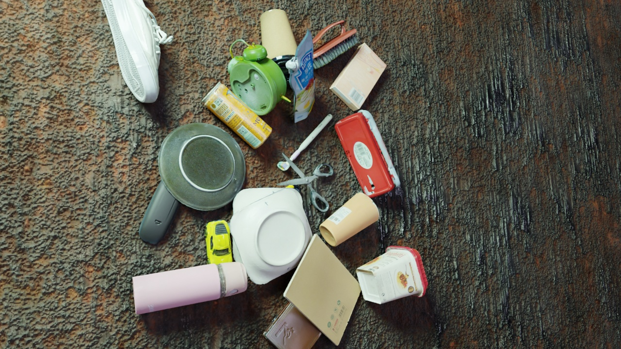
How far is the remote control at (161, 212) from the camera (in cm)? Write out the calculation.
Edge pixels: (166, 187), (143, 240)
Actual size across the line of sight ≈ 10.8 cm
Size in the image = √((166 - 143)² + (240 - 187)²) = 58 px
Focal length ≈ 450 px
Distance = focal length · actual size / size in the image = 450 · 10.8 / 58 = 83.8 cm
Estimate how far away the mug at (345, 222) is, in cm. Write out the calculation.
Edge pixels: (323, 238), (373, 202)
Actual size across the line of sight ≈ 13.8 cm
Size in the image = √((373 - 323)² + (238 - 202)²) = 62 px
Distance = focal length · actual size / size in the image = 450 · 13.8 / 62 = 100.2 cm
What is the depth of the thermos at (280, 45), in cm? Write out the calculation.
Edge pixels: (264, 12), (287, 81)
Actual size across the line of sight ≈ 15.8 cm
Size in the image = √((287 - 264)² + (81 - 12)²) = 73 px
Distance = focal length · actual size / size in the image = 450 · 15.8 / 73 = 97.4 cm
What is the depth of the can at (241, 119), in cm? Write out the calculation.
Edge pixels: (210, 91), (265, 141)
Actual size across the line of sight ≈ 15.2 cm
Size in the image = √((265 - 210)² + (141 - 91)²) = 74 px
Distance = focal length · actual size / size in the image = 450 · 15.2 / 74 = 92.4 cm
